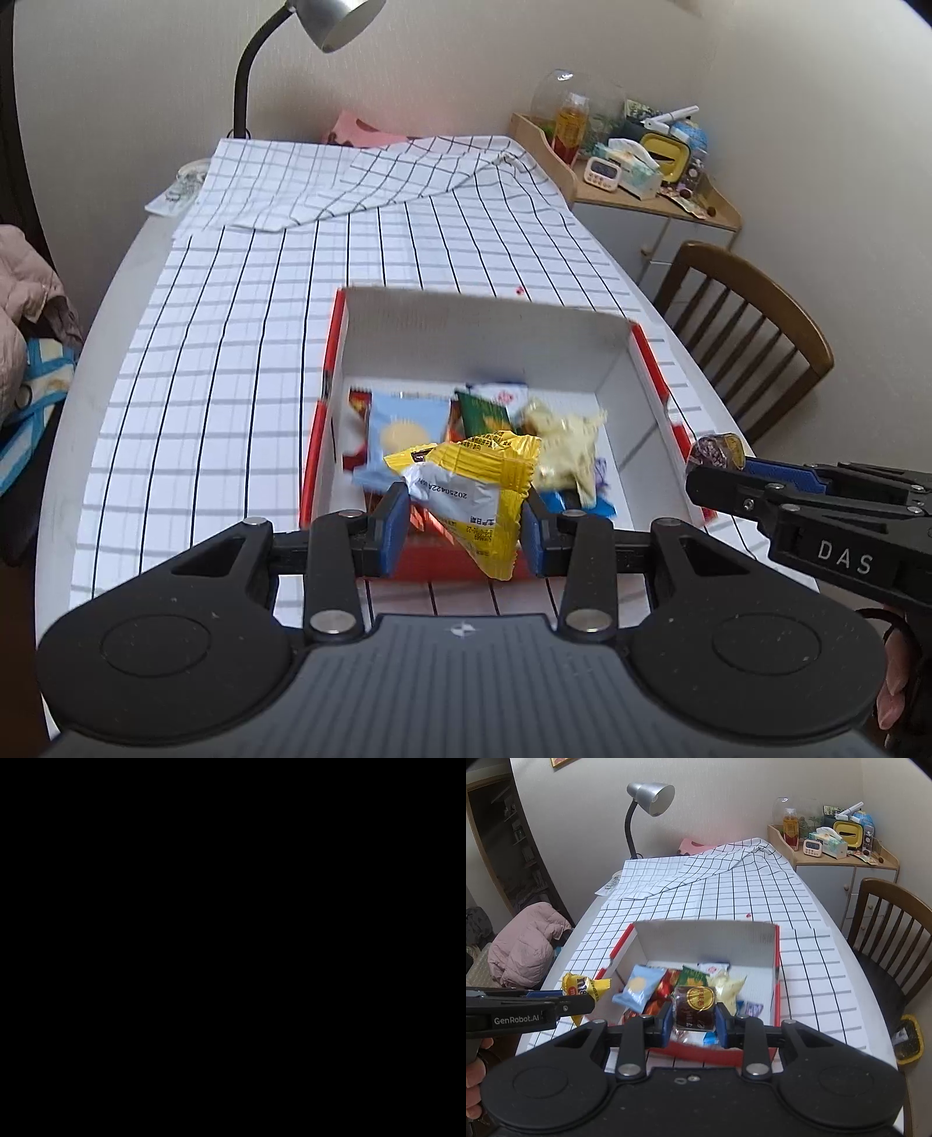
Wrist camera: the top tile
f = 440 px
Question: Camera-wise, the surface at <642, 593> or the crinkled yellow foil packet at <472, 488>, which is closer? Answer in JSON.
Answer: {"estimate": "crinkled yellow foil packet at <472, 488>"}

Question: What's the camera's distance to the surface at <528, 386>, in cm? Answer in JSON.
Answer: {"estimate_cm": 46.4}

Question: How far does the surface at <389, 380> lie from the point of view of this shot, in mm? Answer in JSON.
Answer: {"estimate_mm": 437}

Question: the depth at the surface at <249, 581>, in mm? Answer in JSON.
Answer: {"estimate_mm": 68}

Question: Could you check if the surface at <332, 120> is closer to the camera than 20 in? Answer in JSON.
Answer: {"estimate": false}

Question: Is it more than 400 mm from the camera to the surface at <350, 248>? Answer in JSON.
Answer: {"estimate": true}

